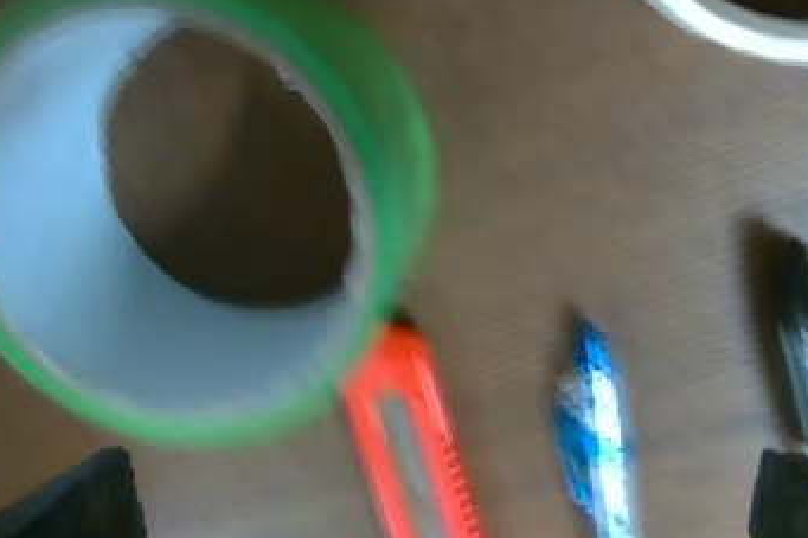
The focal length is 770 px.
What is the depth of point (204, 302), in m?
0.20
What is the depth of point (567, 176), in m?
0.18
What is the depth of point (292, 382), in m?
0.15
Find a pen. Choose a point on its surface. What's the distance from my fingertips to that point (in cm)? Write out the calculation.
Where the fingertips would meet: at (451, 488), depth ≈ 9.5 cm
Pen: at (588, 389), depth ≈ 19.1 cm
Ahead = object depth − fingertip depth = 19.1 − 9.5 = 9.6 cm
Right of the fingertips ≈ 3.4 cm
Down from the fingertips ≈ 1.1 cm
Straight-line distance = √(ahead² + right² + down²) = √(9.6² + 3.4² + 1.1²) = 10.2 cm
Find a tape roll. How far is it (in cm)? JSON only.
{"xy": [188, 370], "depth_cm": 16.3}
